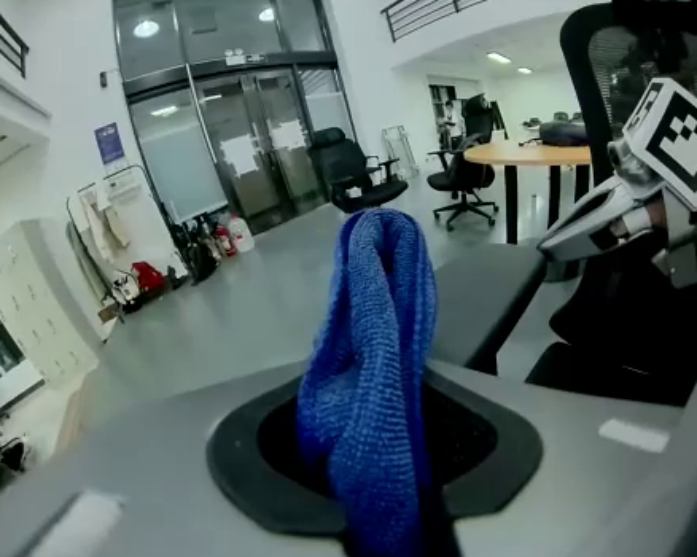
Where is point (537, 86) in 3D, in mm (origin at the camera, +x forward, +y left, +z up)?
(3491, -4367, 4339)

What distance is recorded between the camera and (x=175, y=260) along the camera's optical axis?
2551 mm

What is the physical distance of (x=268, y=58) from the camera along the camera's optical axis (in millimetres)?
2593

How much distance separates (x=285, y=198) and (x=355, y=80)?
7.759 feet

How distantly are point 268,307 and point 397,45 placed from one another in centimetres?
496.6

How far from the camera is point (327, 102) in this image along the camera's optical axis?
345.1cm

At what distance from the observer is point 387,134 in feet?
12.738

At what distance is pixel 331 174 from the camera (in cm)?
191.6

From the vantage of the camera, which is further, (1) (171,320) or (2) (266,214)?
(2) (266,214)

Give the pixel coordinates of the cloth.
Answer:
[373, 368]

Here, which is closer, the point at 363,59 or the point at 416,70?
the point at 363,59

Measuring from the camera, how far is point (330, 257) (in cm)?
218.7

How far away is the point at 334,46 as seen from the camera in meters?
3.003

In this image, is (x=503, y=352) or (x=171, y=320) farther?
(x=171, y=320)

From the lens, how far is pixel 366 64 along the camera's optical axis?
3208 millimetres

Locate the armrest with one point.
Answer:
[517,295]

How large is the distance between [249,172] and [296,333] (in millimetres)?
2739

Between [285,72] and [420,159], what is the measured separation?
3139 mm

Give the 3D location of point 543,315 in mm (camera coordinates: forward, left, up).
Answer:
(981, -952, -217)
